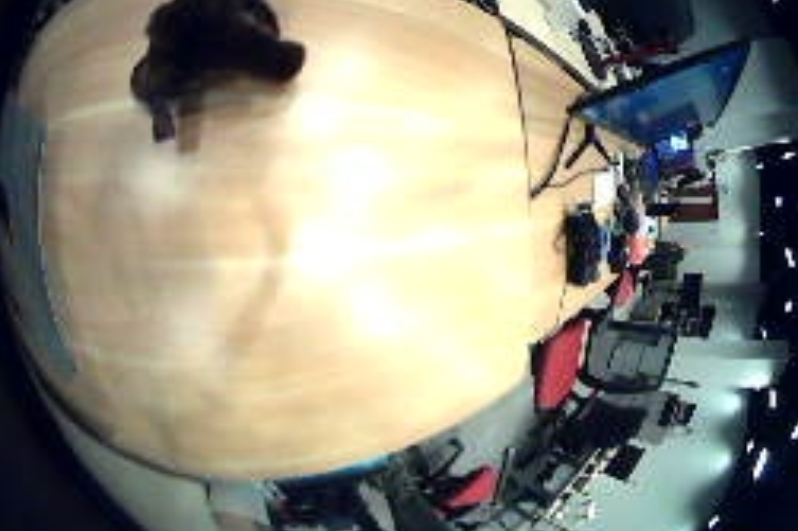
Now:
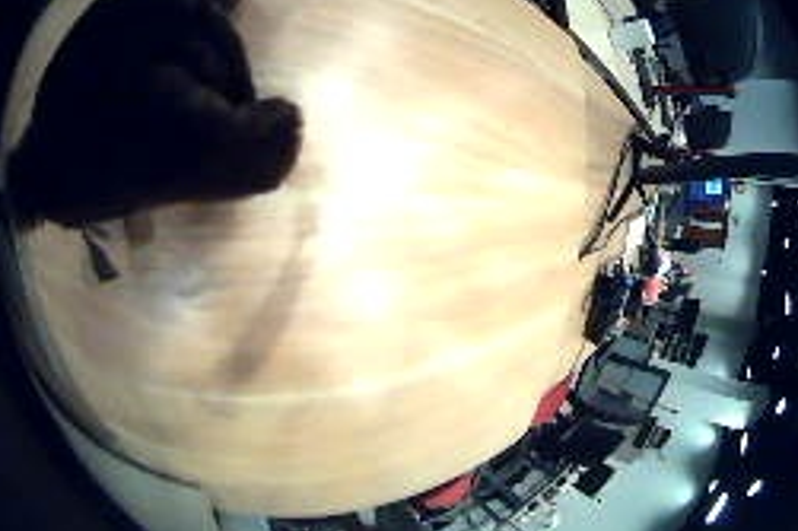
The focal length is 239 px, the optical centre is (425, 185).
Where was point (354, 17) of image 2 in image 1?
[332, 10]
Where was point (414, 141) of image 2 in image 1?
[372, 75]
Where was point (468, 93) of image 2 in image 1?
[408, 51]
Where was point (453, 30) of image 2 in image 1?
[394, 15]
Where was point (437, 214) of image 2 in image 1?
[391, 120]
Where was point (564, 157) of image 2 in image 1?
[495, 97]
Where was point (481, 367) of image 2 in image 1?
[450, 261]
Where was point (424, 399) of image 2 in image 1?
[400, 284]
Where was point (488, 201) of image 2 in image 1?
[429, 117]
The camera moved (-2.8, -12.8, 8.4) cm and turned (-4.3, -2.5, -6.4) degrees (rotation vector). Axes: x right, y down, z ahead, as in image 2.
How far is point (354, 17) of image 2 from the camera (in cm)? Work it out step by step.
Match in image 1: (332, 10)
Lens distortion: too large to triangulate
Estimated depth ≈ 15.5 cm
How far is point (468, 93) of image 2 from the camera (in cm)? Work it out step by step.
Match in image 1: (408, 51)
Lens distortion: too large to triangulate
Estimated depth ≈ 20.8 cm
